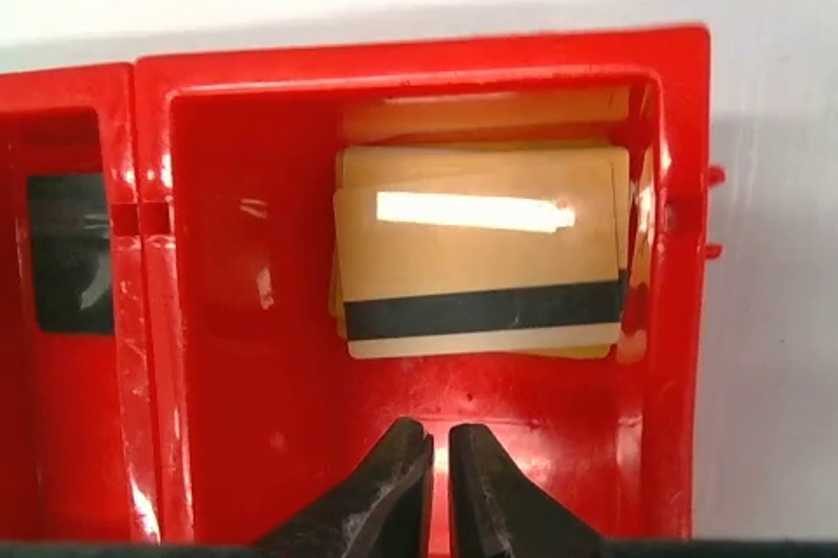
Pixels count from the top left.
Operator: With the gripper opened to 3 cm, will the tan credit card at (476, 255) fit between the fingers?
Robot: No
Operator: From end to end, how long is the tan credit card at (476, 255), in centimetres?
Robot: 8.5 cm
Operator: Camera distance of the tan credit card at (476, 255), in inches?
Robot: 8.2 in
